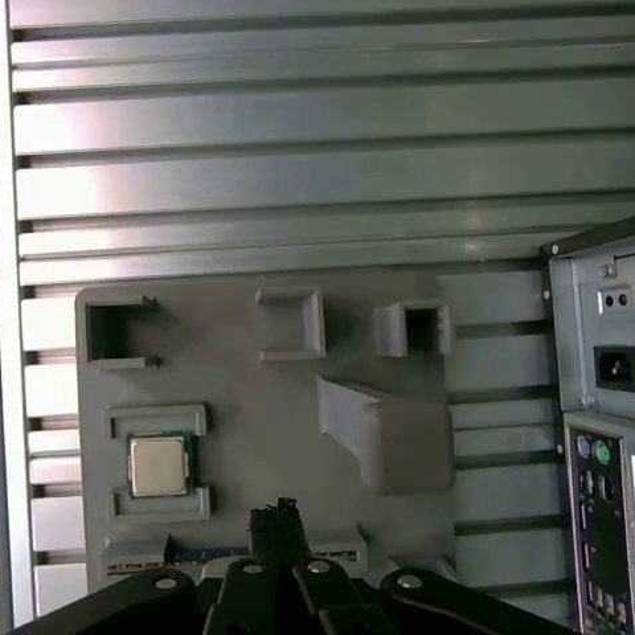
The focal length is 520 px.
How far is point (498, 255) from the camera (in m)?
0.323
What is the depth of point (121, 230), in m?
0.319
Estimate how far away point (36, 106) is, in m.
0.320
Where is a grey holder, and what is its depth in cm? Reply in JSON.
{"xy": [413, 327], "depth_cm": 30.3}
